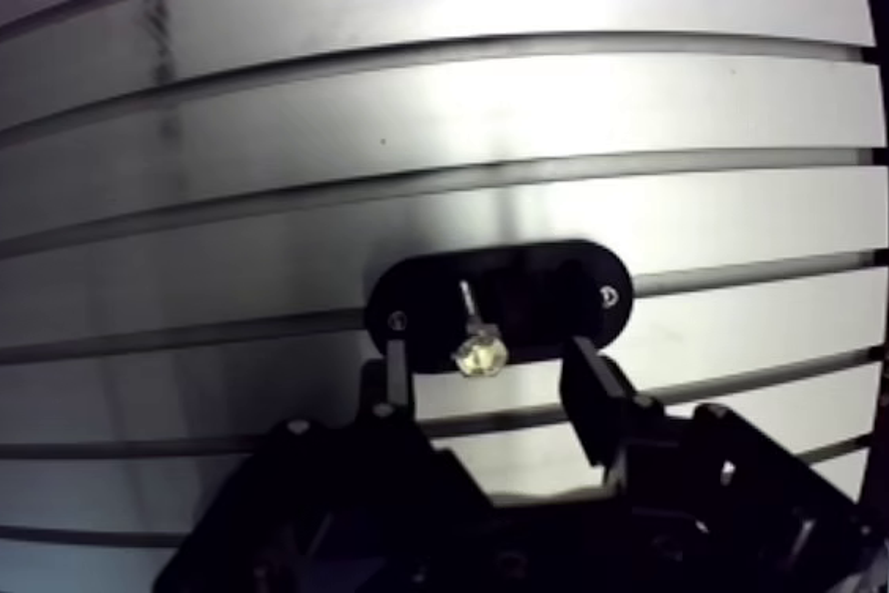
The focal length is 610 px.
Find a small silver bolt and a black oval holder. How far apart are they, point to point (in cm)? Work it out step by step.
Small silver bolt: at (609, 294), depth ≈ 22.2 cm
Black oval holder: at (543, 283), depth ≈ 22.4 cm
Difference across the image ≈ 2.7 cm
Depth difference = 22.4 - 22.2 = 0.2 cm
Distance = sqrt(difference across the image^2 + depth difference^2) = sqrt(2.7^2 + 0.2^2) = 2.7 cm
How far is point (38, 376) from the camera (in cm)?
24.9
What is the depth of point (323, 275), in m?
0.235
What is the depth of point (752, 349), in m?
0.234
